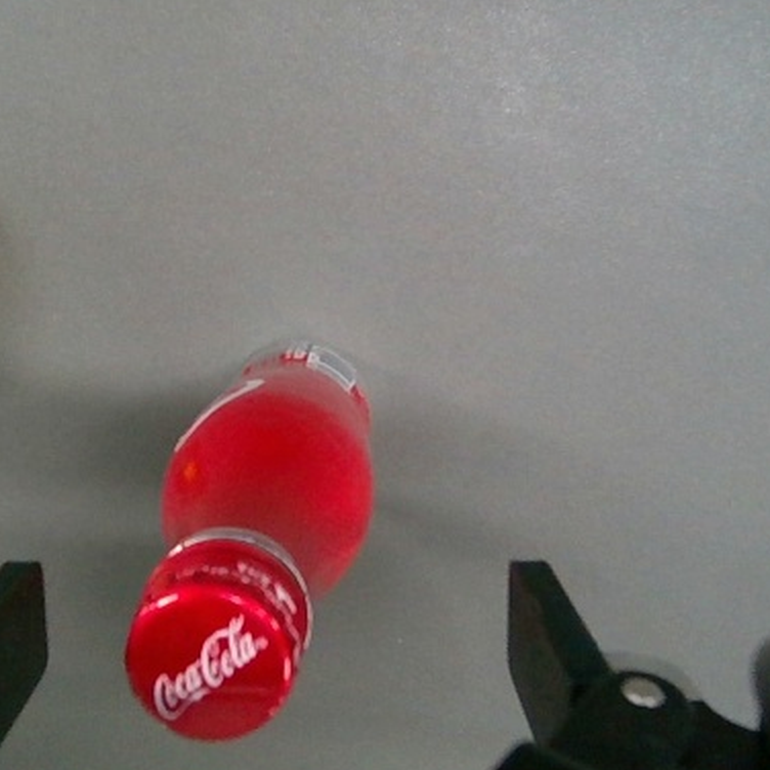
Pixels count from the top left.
If this picture were projected onto a translucent screen, which side would the red cap seen at [222, 621] be on for someone watching from behind it: left or right?
Options: right | left
right
If paint floods the photo upward from the bottom, does the red cap seen at [222, 621] stay clear of it longer than the bottle seen at [269, 478]?
Options: no | yes
no
